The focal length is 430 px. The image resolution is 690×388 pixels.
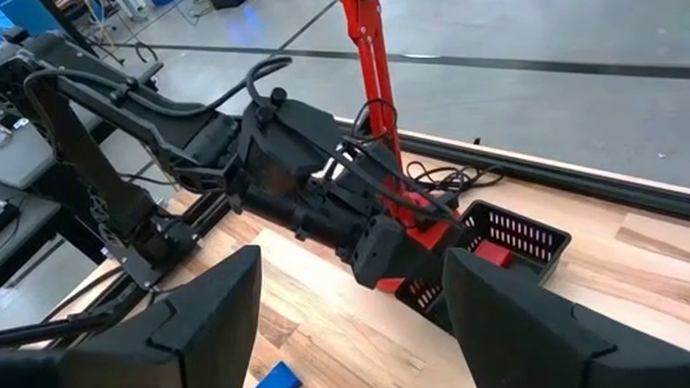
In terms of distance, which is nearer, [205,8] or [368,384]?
[368,384]

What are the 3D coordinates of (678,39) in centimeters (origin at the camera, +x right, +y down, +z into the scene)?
(142.5, -66.3, 194.6)

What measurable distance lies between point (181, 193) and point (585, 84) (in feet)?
5.98

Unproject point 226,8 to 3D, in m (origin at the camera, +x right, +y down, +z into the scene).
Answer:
(-1.440, -2.247, 5.130)

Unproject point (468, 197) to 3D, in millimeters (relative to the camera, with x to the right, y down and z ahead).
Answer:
(165, 4, 598)

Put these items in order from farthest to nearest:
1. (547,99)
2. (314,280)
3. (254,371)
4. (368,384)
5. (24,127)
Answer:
(547,99), (24,127), (314,280), (254,371), (368,384)

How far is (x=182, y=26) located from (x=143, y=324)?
6.04 metres

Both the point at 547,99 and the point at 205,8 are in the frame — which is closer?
the point at 547,99

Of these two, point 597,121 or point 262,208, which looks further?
point 597,121

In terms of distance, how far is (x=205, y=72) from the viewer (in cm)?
388.1

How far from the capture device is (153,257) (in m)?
0.70

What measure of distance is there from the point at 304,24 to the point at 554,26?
212.3cm

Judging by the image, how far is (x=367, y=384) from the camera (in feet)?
1.55

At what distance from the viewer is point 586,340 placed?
6.4 centimetres

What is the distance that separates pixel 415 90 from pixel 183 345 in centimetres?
248.1

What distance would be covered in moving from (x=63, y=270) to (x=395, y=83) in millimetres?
2233

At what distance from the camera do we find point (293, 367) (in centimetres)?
51.8

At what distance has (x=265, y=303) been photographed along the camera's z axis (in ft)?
1.98

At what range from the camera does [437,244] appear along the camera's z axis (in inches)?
19.96

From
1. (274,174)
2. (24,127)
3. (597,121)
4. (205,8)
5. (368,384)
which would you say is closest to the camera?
(274,174)

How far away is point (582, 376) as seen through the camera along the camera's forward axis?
6.1 centimetres

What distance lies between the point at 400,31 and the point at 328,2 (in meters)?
1.26

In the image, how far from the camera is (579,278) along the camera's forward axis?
0.47m
